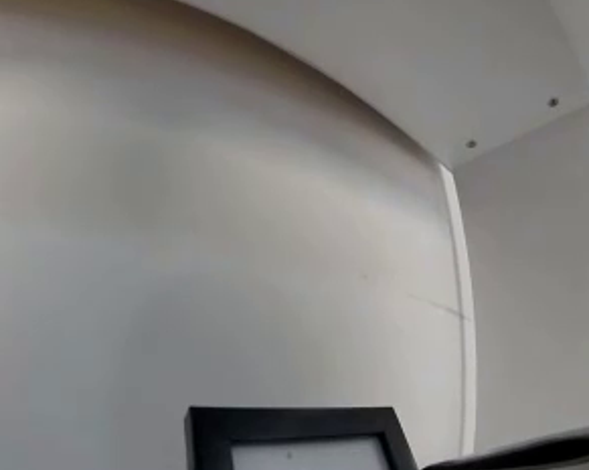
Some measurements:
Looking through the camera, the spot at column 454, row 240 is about 46.8 cm away.
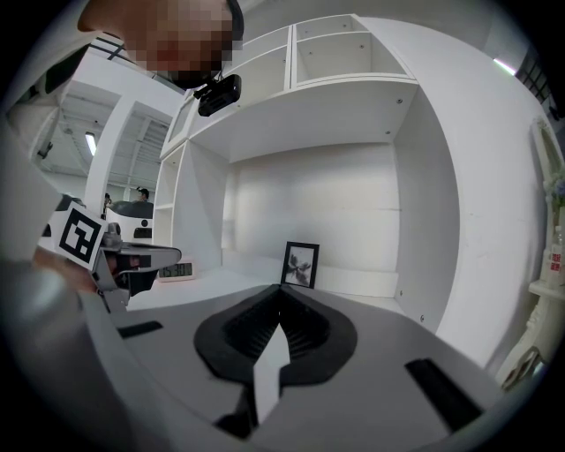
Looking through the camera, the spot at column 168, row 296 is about 25.7 cm away.
